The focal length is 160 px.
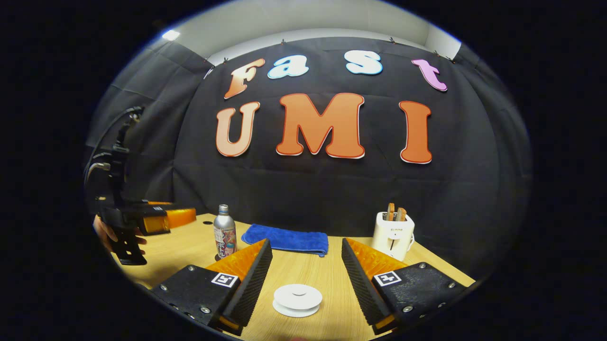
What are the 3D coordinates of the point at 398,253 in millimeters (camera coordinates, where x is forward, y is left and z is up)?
(311, -267, -254)

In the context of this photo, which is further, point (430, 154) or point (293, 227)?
point (293, 227)

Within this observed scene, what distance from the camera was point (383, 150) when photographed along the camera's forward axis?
512 mm

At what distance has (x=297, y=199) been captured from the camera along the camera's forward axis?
61.7 cm

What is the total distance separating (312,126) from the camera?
577mm

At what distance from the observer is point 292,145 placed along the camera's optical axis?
602mm

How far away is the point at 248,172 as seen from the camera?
66.2 cm

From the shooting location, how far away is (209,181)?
732mm

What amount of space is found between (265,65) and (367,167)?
0.86 metres

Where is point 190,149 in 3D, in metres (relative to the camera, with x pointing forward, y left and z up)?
(0.769, 0.747, 0.187)

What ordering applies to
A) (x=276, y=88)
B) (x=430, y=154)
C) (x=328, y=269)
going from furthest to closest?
(x=276, y=88), (x=430, y=154), (x=328, y=269)

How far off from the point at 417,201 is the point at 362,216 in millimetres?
251

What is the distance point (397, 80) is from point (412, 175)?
0.50m

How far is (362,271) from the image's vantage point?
80mm

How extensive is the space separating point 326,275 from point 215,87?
50.08 inches

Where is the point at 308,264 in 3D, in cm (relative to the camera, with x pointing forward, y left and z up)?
(38.3, -1.3, -30.9)

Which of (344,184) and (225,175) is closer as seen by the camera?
(344,184)

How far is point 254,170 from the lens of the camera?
65.3 cm

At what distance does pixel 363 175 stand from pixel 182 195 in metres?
1.08

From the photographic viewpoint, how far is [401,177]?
500 mm

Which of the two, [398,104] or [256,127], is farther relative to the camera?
[256,127]

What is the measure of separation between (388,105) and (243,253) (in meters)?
0.68

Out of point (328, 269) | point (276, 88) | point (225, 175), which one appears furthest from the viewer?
point (225, 175)
